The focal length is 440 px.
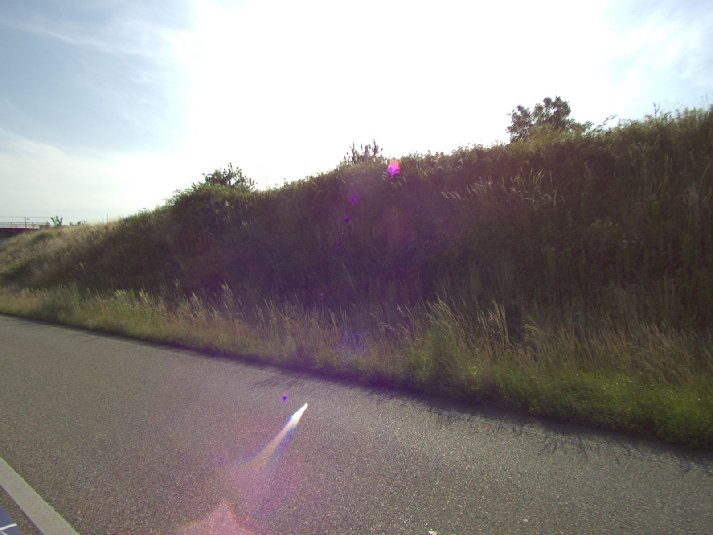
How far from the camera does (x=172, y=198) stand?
24.6m

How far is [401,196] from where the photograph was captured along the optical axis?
1425cm

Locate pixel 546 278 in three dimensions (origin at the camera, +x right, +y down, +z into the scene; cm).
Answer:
(391, 23, 950)

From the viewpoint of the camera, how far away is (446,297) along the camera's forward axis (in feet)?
32.9

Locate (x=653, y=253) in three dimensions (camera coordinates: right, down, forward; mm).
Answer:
(5412, -243, 8556)

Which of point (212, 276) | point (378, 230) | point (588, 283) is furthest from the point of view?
point (212, 276)

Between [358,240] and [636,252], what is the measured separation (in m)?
7.66

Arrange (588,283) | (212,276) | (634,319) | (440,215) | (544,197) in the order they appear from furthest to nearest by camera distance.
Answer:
(212,276) → (440,215) → (544,197) → (588,283) → (634,319)

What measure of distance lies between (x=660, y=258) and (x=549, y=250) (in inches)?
72.4

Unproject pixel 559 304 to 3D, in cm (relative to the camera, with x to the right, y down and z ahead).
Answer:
(376, 67, 856)

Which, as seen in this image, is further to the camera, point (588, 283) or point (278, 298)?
point (278, 298)

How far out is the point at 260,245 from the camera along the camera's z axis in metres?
17.0

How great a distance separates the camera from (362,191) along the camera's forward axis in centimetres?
1642

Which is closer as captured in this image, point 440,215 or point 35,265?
point 440,215

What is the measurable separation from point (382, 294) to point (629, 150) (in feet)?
23.0

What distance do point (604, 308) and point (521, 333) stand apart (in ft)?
4.64

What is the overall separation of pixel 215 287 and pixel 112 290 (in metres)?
7.95

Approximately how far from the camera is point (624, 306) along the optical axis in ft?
26.0

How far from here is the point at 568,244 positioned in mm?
9919

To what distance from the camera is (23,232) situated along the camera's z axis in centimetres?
5421

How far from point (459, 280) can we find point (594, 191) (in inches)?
153

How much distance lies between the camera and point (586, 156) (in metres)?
11.9

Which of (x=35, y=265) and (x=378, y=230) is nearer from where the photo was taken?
(x=378, y=230)
